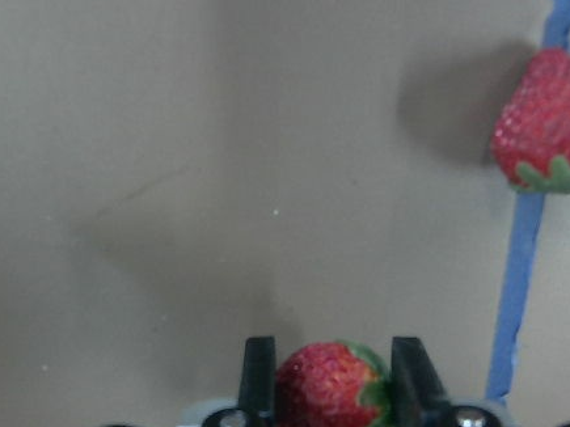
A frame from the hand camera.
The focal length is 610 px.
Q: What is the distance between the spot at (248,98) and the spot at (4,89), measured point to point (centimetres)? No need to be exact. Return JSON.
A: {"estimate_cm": 5}
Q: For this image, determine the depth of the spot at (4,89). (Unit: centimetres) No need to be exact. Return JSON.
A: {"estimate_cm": 13}
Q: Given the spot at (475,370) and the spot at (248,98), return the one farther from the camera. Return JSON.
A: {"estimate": "spot at (475,370)"}
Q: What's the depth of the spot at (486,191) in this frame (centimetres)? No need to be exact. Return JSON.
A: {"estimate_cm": 17}
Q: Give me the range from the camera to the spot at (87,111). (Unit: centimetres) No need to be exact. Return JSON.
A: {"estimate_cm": 13}
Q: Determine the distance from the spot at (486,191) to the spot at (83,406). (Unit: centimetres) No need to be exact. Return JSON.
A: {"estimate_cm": 12}
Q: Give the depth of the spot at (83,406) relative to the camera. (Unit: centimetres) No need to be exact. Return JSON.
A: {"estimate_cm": 16}
